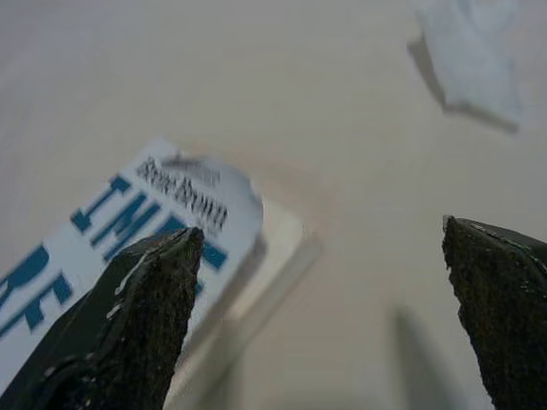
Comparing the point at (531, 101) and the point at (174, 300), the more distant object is the point at (531, 101).
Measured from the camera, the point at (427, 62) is 8.8 in away.
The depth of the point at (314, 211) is 7.4 in.
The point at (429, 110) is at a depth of 8.0 in.
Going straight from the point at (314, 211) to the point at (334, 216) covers 0.4 in.
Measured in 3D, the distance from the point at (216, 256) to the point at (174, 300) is 2.9 in.
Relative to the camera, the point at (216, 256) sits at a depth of 6.4 in.
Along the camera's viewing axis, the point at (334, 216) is 7.2 in out.
